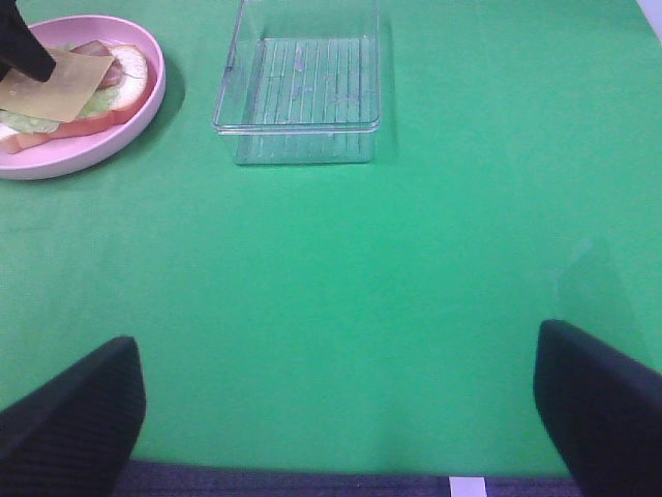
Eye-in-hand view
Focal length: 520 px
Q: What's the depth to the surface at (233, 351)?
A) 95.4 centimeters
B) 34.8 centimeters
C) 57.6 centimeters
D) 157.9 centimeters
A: B) 34.8 centimeters
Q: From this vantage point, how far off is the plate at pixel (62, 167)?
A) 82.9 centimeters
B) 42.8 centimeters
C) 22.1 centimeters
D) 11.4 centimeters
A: B) 42.8 centimeters
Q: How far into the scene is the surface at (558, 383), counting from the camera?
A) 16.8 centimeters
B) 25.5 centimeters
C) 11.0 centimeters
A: C) 11.0 centimeters
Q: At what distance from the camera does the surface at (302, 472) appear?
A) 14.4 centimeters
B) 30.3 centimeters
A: B) 30.3 centimeters
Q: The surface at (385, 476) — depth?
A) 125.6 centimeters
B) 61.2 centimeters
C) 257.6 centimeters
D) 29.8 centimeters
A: D) 29.8 centimeters
